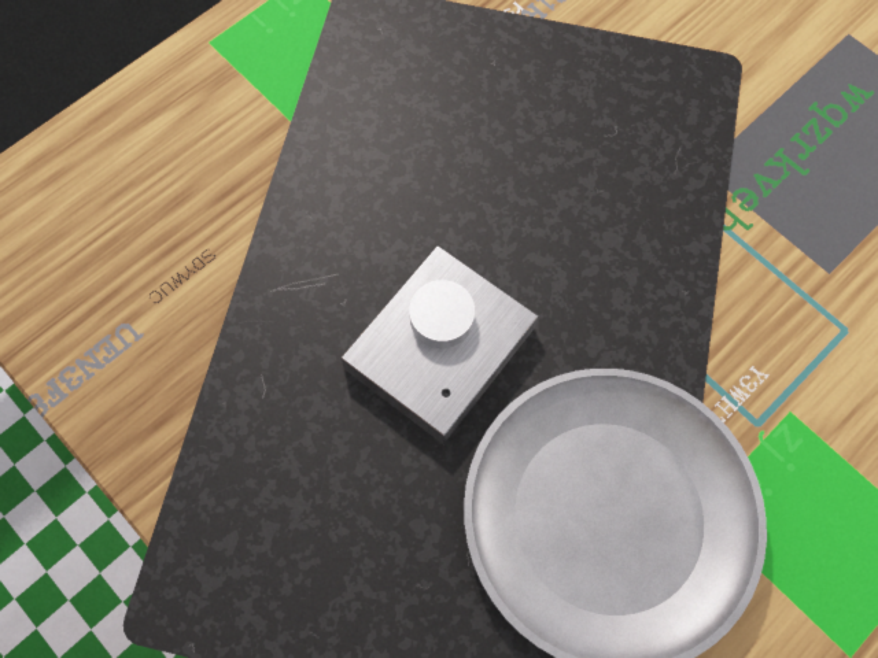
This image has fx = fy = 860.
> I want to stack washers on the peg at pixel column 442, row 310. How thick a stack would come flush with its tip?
Approximately 0.4 inches.
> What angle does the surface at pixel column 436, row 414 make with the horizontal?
Approximately 0 deg.
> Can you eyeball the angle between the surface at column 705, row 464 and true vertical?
Approximately 68 deg.
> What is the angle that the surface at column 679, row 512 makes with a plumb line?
Approximately 90 deg.
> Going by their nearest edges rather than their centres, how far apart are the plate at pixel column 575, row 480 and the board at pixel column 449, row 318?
Approximately 0.6 inches.
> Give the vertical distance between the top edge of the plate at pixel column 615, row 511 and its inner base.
Approximately 0.5 inches.
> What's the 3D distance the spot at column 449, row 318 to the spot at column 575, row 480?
Approximately 4.0 inches.
